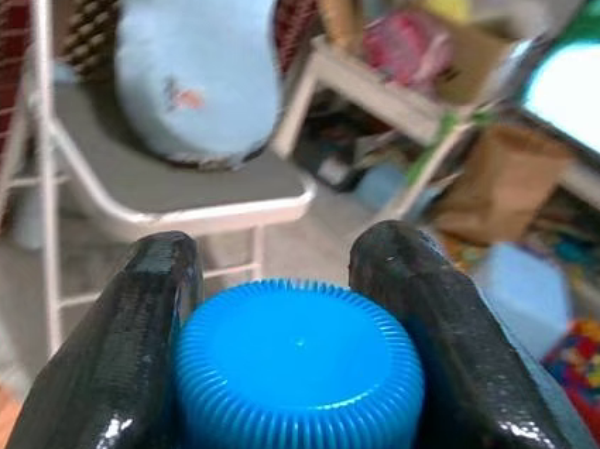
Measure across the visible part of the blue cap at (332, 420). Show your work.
Real size ≈ 2.7 cm
Opposite edges: (179, 417), (418, 423)
Size in the image = √((418 − 179)² + (423 − 417)²) = 239 px
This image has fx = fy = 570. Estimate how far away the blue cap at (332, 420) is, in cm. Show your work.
Distance = focal length × real size ÷ size in the image = 570 × 2.7 ÷ 239 = 6.4 cm
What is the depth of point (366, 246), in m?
0.094
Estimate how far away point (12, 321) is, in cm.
104.2
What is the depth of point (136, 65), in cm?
80.6
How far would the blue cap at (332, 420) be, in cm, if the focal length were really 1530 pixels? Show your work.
Distance = focal length × real size ÷ size in the image = 1530 × 2.7 ÷ 239 = 17.3 cm
